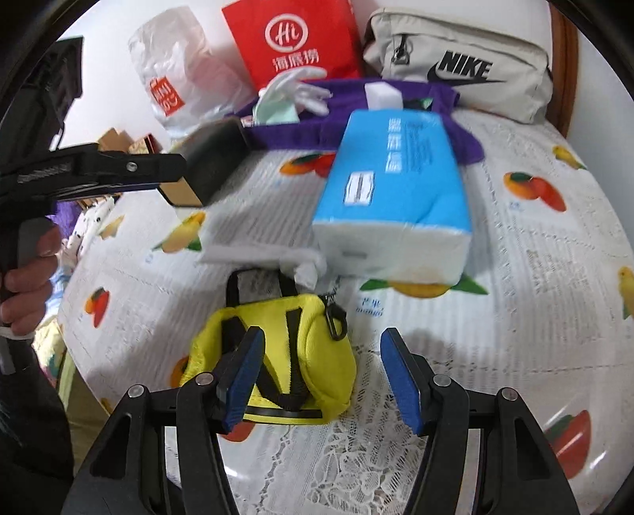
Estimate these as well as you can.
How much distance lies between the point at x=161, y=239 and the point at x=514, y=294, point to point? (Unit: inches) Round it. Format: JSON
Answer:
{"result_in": 14}
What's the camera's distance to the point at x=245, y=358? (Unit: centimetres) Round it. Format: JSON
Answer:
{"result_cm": 9}
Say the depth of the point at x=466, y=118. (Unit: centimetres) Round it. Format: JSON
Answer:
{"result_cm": 27}
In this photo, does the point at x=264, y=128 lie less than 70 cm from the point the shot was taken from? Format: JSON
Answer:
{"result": true}
